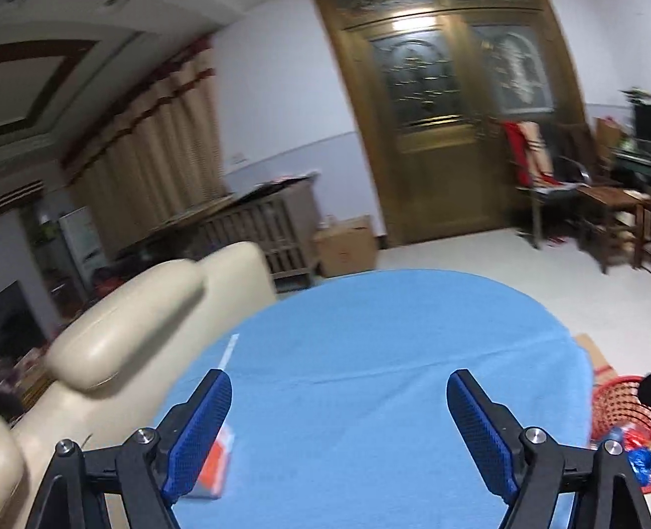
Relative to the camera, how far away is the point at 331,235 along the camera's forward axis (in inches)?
96.63

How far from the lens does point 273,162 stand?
9.118 ft

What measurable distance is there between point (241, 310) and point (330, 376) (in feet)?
1.602

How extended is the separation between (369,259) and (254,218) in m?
0.978

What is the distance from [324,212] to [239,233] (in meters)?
0.865

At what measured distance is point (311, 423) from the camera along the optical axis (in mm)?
456

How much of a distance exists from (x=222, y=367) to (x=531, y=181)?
94.96 inches

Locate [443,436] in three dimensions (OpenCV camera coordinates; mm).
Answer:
(165, 237, 357)

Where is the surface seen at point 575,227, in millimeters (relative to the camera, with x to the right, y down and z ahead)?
(2208, -387, 2046)

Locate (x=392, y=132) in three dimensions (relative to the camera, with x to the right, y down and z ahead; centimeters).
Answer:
(57.6, -116.9, 248.6)

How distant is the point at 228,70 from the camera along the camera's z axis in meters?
2.478

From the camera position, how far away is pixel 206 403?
0.091 m

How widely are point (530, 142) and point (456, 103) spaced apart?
71.3 centimetres

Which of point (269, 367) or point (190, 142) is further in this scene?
point (190, 142)

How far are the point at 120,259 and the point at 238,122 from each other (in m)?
2.282

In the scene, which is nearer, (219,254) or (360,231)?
(219,254)

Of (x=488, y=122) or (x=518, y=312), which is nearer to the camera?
(x=518, y=312)

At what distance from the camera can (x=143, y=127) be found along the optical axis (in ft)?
9.013

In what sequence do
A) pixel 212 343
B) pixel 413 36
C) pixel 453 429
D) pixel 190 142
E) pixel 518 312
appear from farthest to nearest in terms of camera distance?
pixel 190 142 > pixel 413 36 > pixel 212 343 > pixel 518 312 > pixel 453 429

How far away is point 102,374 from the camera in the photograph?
454 mm

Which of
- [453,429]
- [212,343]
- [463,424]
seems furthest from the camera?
[212,343]

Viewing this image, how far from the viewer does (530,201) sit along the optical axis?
236.5cm

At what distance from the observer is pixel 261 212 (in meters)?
2.268
